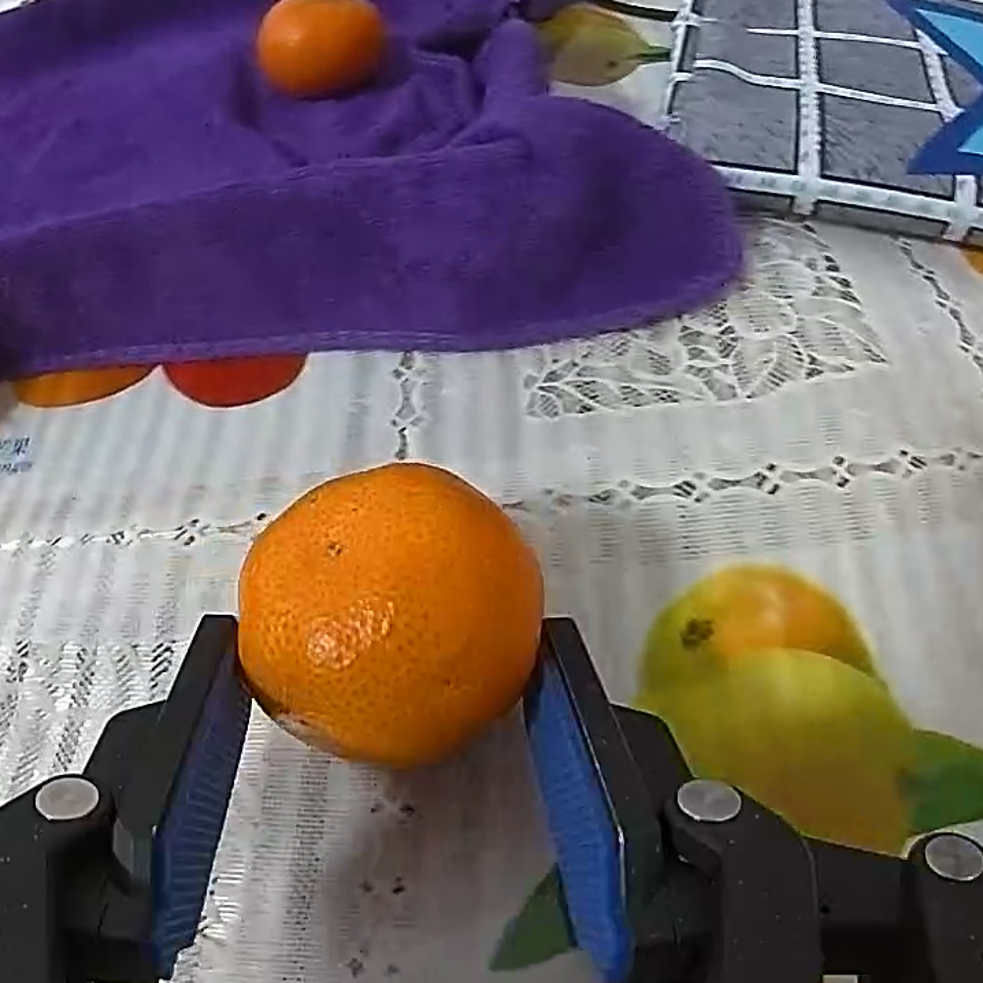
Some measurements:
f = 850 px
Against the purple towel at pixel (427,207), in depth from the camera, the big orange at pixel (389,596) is closer.
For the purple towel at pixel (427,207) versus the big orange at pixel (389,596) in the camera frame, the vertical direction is up.
